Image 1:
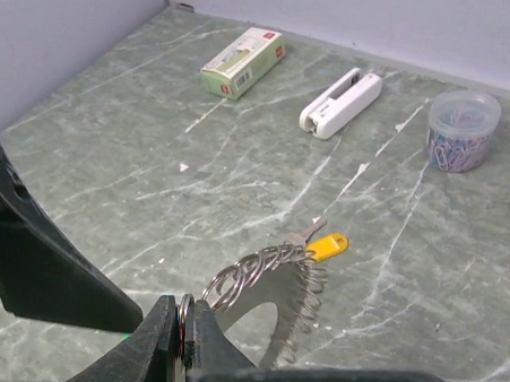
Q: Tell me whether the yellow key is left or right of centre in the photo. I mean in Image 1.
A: right
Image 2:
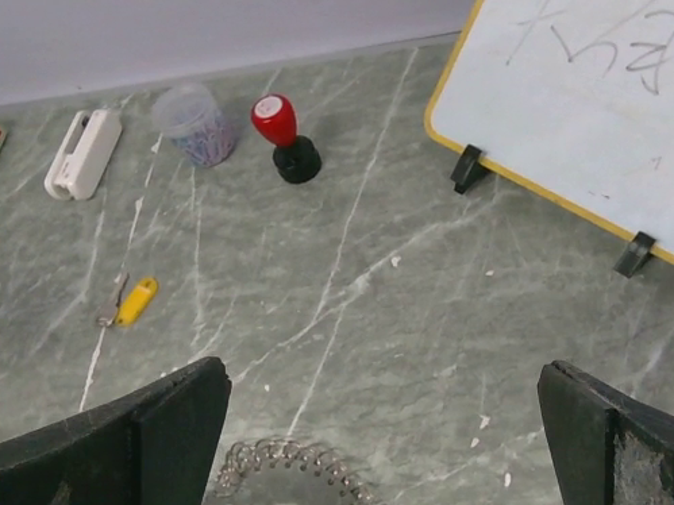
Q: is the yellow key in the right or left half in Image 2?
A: left
